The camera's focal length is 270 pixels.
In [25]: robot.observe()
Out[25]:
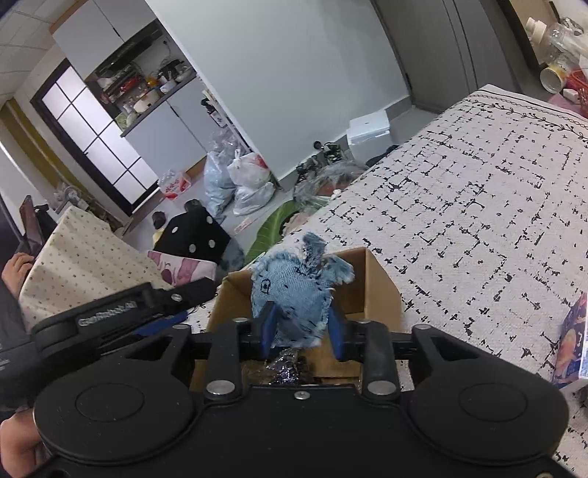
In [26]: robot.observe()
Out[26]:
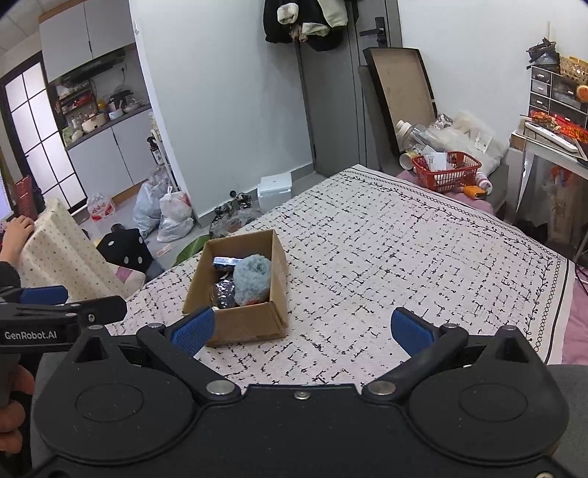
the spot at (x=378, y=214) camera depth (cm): 66.9
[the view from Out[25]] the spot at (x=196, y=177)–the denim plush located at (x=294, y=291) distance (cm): 234.5
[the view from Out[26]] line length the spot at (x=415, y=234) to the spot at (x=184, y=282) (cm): 54.6
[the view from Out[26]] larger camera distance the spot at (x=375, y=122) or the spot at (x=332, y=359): spot at (x=375, y=122)
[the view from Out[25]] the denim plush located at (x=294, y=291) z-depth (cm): 13.7
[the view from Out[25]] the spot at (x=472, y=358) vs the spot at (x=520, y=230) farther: spot at (x=520, y=230)
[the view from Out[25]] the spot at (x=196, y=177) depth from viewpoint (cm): 221.5
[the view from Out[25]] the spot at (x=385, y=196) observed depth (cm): 35.4
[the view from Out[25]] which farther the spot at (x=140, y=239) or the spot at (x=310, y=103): spot at (x=140, y=239)
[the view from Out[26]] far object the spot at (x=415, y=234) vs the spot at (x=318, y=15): spot at (x=318, y=15)
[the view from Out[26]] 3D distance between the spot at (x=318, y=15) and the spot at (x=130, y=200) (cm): 218.0
